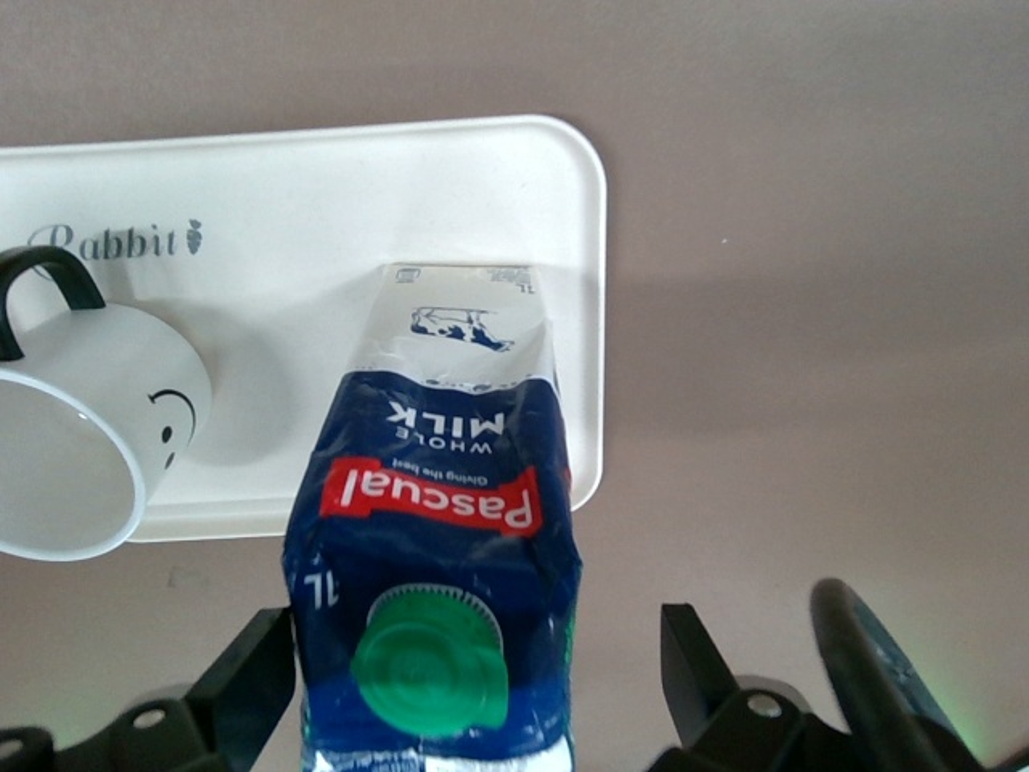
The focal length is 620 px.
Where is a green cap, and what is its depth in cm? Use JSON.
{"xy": [428, 679], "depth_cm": 12.3}
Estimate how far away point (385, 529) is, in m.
0.134
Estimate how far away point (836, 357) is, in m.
0.337
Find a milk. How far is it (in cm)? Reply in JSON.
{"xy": [433, 549], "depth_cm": 13.1}
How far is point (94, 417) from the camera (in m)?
0.242
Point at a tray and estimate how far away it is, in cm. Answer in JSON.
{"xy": [322, 211], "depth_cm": 29.0}
